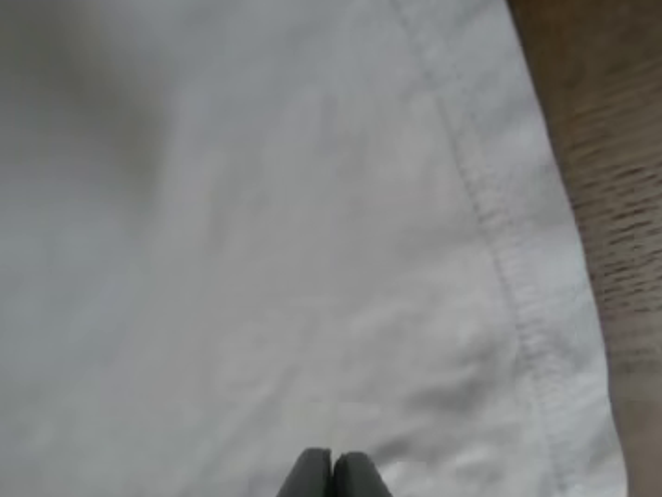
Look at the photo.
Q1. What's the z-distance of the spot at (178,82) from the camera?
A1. Approx. 13.7 cm.

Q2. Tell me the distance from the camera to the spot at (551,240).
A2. Approx. 14.8 cm.

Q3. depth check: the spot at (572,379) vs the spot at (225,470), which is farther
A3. The spot at (225,470).

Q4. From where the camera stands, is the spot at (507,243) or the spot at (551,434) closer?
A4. The spot at (507,243).

